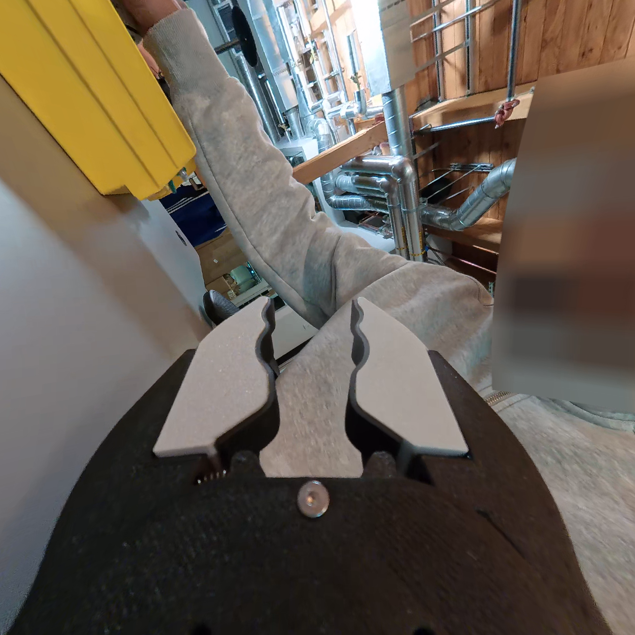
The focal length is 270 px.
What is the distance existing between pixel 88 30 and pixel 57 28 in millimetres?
20

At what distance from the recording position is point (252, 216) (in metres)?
0.417

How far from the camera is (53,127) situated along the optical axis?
0.232 m

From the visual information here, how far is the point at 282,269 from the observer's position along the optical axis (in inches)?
18.27

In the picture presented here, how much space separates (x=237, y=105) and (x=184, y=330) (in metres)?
0.303

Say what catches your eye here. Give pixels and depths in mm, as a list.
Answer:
- yellow bin (89, 99): 231 mm

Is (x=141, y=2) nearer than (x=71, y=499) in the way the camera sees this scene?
No

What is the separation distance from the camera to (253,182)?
39.1 cm

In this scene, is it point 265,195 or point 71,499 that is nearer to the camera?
point 71,499

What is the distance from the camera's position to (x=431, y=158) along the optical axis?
330.2 cm

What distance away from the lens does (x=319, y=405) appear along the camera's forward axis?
29.3cm

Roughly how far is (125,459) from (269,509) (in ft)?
0.120

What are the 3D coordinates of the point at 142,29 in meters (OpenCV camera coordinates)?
(-0.200, -0.328, 0.303)

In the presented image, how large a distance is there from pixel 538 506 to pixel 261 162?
1.448ft

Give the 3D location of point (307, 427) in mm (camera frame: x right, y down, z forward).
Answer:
(-10, 115, 279)

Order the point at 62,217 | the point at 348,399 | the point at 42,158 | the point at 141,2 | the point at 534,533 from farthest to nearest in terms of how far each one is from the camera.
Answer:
1. the point at 141,2
2. the point at 42,158
3. the point at 62,217
4. the point at 348,399
5. the point at 534,533

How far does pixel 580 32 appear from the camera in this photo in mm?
1765

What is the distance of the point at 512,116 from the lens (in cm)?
200.6
